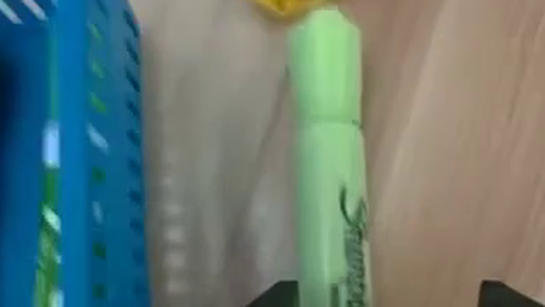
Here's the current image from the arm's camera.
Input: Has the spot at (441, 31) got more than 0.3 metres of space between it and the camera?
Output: no
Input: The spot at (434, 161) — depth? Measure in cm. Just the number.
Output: 13.7
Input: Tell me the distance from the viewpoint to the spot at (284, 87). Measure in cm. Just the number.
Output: 14.8
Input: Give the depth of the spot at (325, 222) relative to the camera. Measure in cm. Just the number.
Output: 12.2
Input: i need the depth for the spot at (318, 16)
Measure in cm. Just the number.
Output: 13.1
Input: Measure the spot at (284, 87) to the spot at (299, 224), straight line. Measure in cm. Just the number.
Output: 3.9
